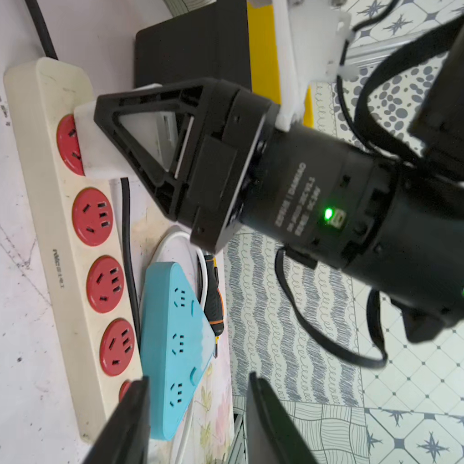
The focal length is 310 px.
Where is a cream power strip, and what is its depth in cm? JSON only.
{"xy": [48, 86], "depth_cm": 18.0}
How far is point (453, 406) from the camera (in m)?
0.579
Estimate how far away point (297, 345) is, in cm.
67.7
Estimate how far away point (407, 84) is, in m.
0.640
